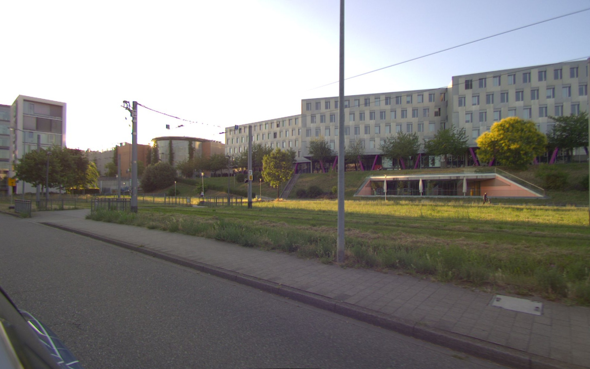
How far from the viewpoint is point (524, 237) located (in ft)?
25.4

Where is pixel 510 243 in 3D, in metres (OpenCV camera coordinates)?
(4.86, 1.29, 6.76)

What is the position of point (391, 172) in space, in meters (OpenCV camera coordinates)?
(22.10, -2.35, 66.82)

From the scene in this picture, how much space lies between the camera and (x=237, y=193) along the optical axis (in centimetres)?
7683

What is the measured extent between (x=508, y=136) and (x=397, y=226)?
174 feet

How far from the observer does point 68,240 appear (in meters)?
9.43

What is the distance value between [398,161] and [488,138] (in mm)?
19979

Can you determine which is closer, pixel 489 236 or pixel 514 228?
pixel 489 236

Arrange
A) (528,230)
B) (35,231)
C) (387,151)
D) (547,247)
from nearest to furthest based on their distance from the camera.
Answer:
(547,247), (528,230), (35,231), (387,151)

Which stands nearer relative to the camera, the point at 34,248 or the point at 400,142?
the point at 34,248

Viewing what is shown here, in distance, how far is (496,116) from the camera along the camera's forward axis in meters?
67.3

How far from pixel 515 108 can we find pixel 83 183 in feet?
307

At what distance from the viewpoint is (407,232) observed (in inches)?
346

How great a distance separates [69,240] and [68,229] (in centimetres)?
335

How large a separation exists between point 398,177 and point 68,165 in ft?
209

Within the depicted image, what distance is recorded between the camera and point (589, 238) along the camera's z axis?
24.9ft

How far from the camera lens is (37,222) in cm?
1571

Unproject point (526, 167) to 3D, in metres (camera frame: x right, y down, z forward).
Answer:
(40.12, -2.72, 52.07)

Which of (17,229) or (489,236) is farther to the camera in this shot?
(17,229)

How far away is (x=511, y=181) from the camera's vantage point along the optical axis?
50.0 m

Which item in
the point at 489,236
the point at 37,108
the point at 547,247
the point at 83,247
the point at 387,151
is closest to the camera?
the point at 547,247

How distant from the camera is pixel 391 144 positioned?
70.6 metres

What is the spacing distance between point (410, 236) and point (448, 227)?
2921mm
